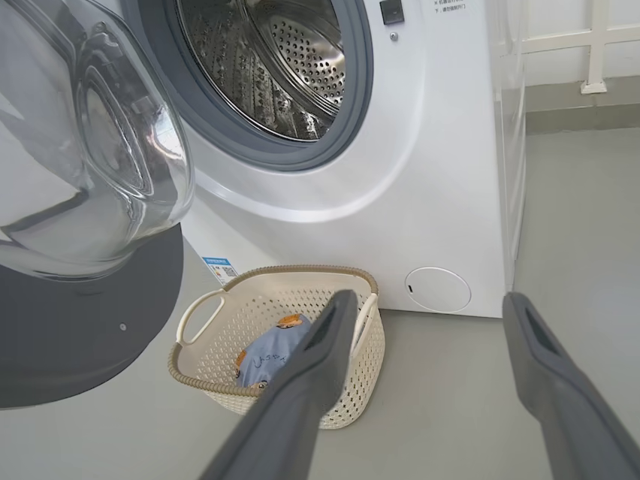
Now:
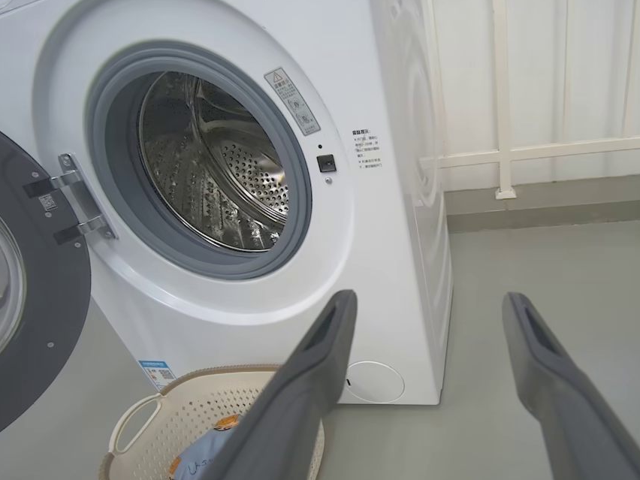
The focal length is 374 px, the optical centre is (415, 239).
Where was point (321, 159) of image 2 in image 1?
[385, 6]
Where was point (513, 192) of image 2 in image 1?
[603, 85]
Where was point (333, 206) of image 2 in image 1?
[399, 73]
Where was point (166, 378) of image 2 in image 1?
[229, 276]
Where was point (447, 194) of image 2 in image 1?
[520, 89]
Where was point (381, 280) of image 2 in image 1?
[455, 172]
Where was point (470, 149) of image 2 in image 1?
[553, 31]
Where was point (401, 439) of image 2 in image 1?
[467, 348]
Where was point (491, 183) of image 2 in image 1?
[576, 76]
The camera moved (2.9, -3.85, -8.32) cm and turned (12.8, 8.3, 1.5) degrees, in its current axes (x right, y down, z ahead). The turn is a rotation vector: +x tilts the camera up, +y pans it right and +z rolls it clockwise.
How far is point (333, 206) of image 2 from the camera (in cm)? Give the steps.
Same point in image 1: (399, 73)
Lens distortion: small
With the camera's turn undone = (399, 73) rotated by (-12.8, -8.3, -1.5) degrees = (344, 165)
Parallax in y = 165 - 206 = -41 px
Pixels from centre = 165 - 239 = -74 px
Depth = (focal length * move down - pixels from centre * move ahead) / parallax = (374 * (-3.85) - (-74) * (-8.32)) / (-41) = (-1439.9 - 615.68) / (-41) = -2055.58 / (-41) = 50.1 cm
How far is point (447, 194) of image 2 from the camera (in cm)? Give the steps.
Same point in image 1: (520, 89)
Lens distortion: small
With the camera's turn undone = (520, 89) rotated by (-12.8, -8.3, -1.5) degrees = (456, 180)
Parallax in y = 180 - 194 = -14 px
Pixels from centre = 180 - 239 = -59 px
Depth = (focal length * move down - pixels from centre * move ahead) / parallax = (374 * (-3.85) - (-59) * (-8.32)) / (-14) = (-1439.9 - 490.88) / (-14) = -1930.78 / (-14) = 137.9 cm
